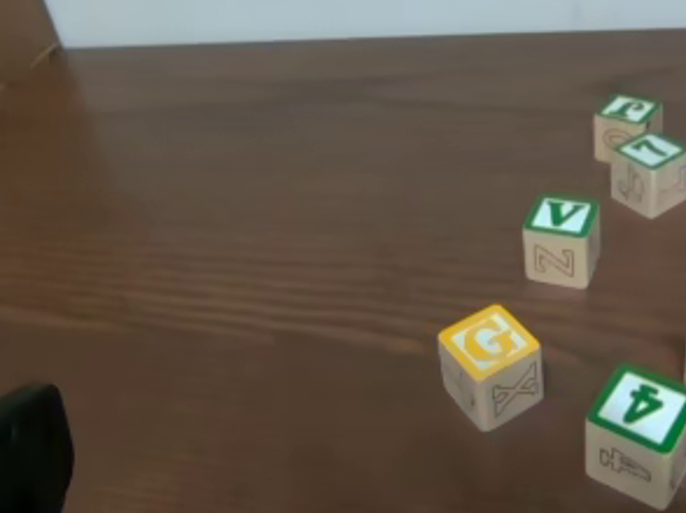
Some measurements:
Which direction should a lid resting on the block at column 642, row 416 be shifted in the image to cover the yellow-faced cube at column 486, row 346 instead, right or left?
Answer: Left.
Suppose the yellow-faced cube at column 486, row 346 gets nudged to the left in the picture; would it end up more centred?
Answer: Yes.
